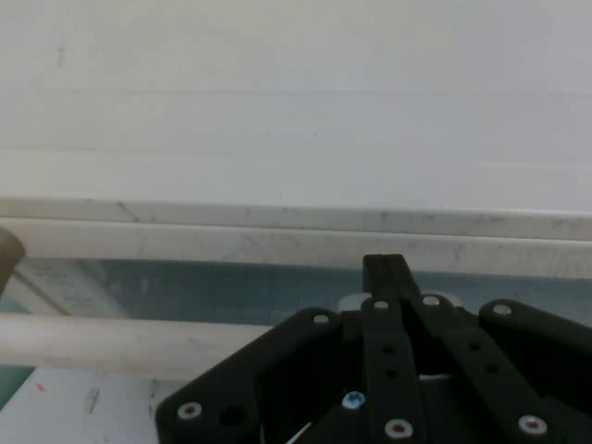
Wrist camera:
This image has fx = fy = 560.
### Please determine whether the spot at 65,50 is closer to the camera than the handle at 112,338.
No.

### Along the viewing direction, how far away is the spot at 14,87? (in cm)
23.3

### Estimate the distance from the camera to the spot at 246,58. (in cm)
23.5

